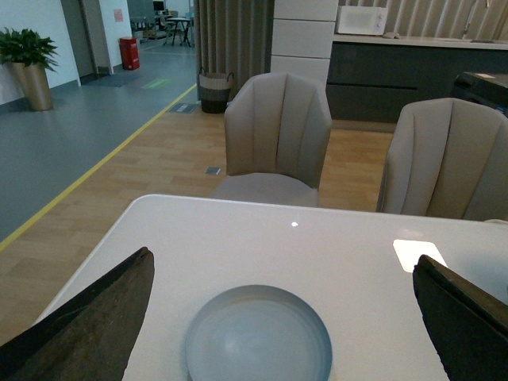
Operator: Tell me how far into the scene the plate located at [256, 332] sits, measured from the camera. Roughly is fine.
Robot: 47 centimetres
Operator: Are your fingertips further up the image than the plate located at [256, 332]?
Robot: yes
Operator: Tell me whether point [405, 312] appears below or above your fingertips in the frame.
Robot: below
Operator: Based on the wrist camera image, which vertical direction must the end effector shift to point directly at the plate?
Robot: down
